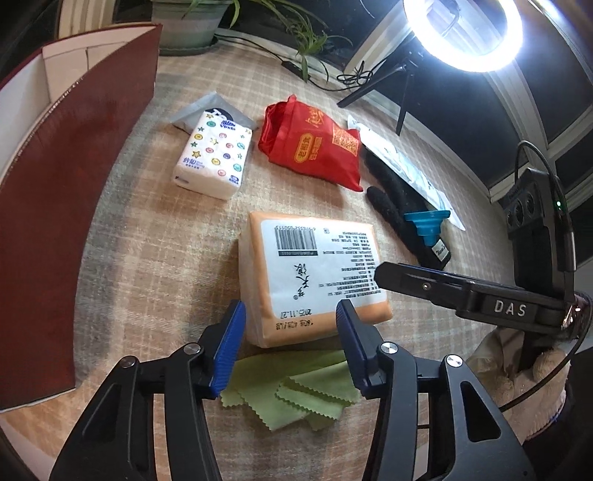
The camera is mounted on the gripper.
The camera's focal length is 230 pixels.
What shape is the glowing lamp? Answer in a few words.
A round ring
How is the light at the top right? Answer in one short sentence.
It is very bright and looks overexposed white.
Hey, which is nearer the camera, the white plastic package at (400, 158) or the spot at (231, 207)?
spot at (231, 207)
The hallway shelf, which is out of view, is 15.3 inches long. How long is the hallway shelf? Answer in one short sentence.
The hallway shelf is 15.3 inches long.
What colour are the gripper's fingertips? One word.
Blue
